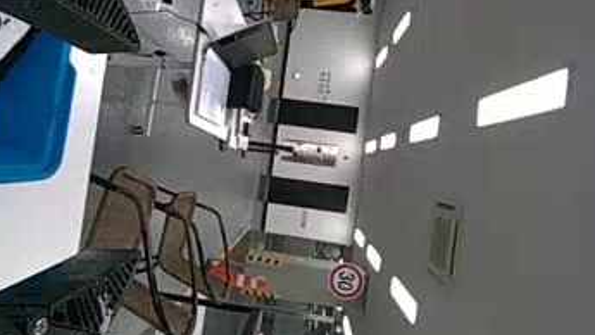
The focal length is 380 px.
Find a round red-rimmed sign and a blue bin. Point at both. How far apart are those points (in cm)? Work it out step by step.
Round red-rimmed sign: at (345, 280), depth ≈ 479.4 cm
Blue bin: at (14, 132), depth ≈ 37.9 cm
Difference in the image plane ≈ 207.4 cm
Depth difference = 479.4 − 37.9 = 441.5 cm
Straight-line distance = √(difference in the image plane² + depth difference²) = √(207.4² + 441.5²) = 487.8 cm
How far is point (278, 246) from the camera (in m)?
10.176
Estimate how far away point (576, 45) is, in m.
2.459
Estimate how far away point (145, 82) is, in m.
2.420
